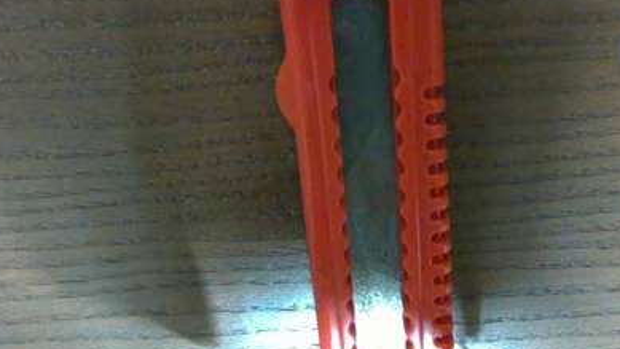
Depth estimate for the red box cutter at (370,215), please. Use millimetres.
87
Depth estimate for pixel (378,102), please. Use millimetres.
81
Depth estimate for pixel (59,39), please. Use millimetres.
89
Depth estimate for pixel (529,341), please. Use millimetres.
100
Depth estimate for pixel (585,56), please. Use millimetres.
85
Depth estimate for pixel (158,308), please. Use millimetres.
102
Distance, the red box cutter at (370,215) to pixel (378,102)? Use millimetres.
19
